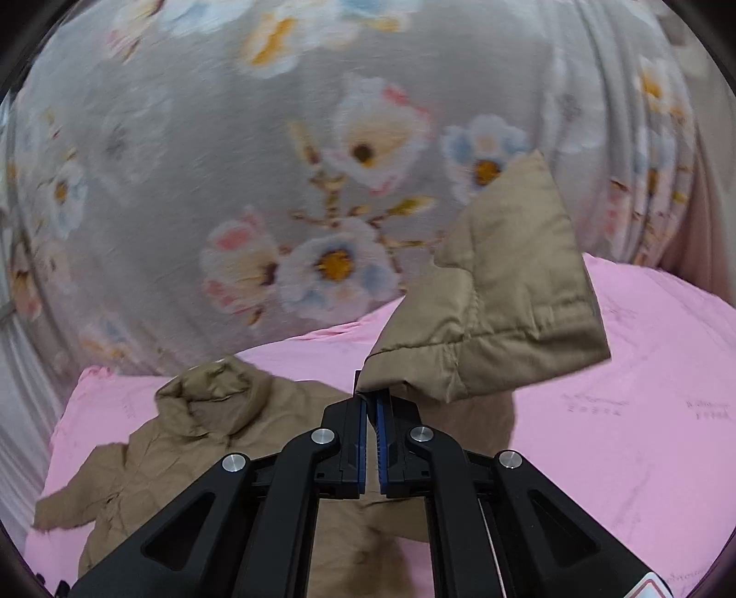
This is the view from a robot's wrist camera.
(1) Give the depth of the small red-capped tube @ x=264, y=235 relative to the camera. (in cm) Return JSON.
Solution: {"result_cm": null}
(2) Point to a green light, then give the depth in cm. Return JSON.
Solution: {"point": null, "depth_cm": null}
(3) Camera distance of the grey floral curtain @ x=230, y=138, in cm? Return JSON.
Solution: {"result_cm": 33.8}
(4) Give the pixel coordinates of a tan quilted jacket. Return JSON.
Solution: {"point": [221, 442]}
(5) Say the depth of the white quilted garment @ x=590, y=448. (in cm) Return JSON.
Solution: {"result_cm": null}
